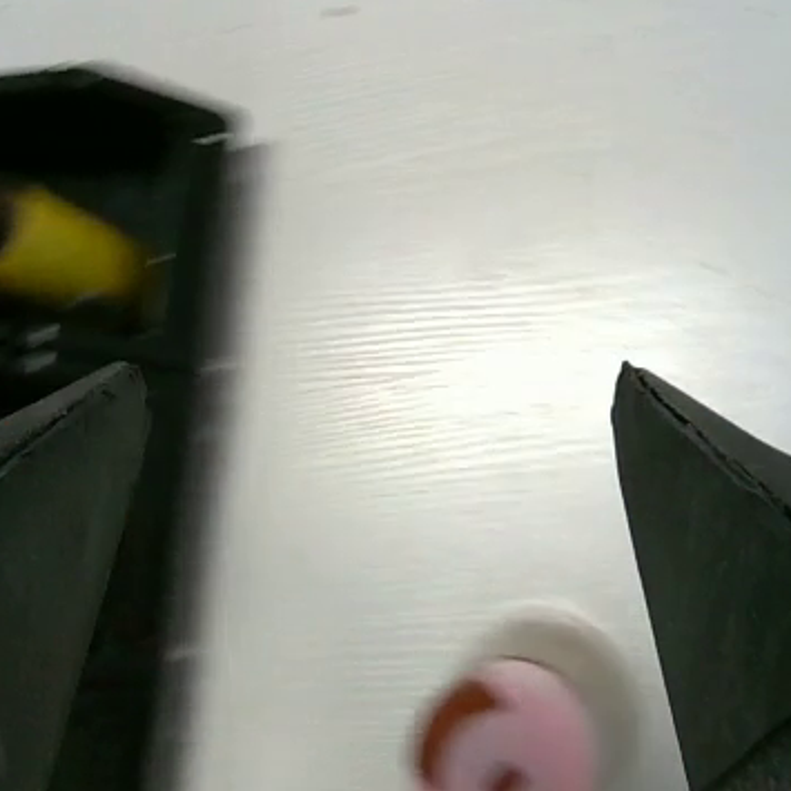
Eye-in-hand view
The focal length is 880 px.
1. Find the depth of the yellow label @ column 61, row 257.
34.3 cm
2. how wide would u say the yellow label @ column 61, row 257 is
4.0 cm
